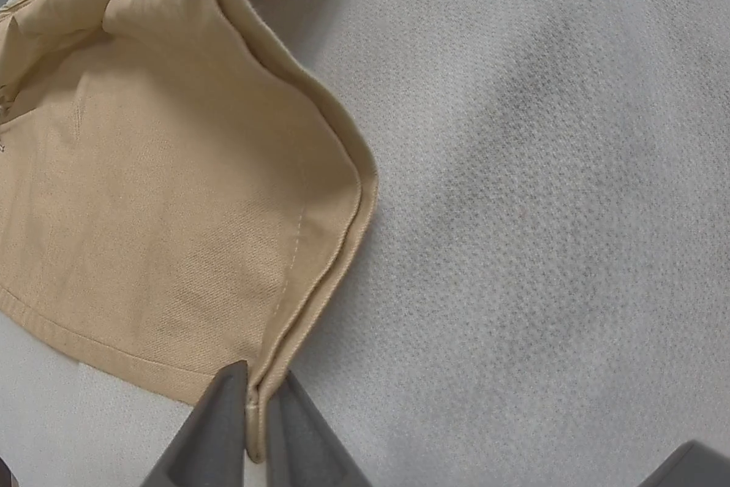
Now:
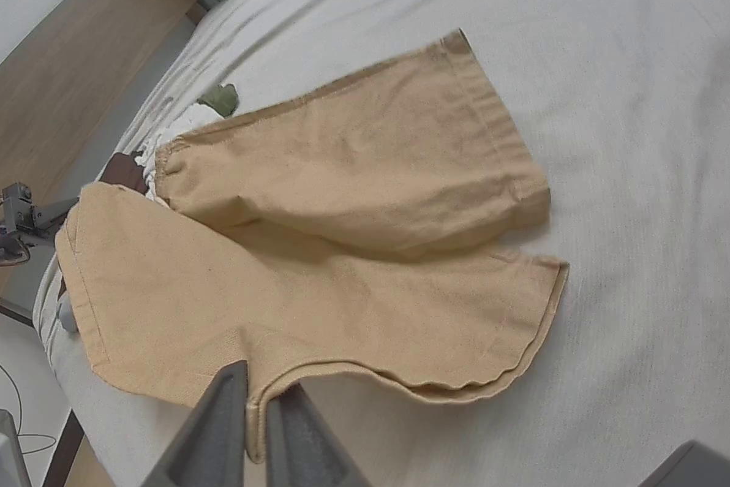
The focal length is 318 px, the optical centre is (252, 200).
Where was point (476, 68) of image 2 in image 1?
out of view
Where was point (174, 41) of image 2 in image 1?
out of view
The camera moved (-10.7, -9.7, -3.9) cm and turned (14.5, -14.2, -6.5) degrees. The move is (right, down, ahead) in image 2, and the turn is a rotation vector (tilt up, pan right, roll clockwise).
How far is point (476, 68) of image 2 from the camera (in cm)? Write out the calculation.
In image 1: out of view, so can't triangulate
Depth ~ 25.5 cm
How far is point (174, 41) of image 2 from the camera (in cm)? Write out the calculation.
In image 1: out of view, so can't triangulate
Depth ~ 125.6 cm
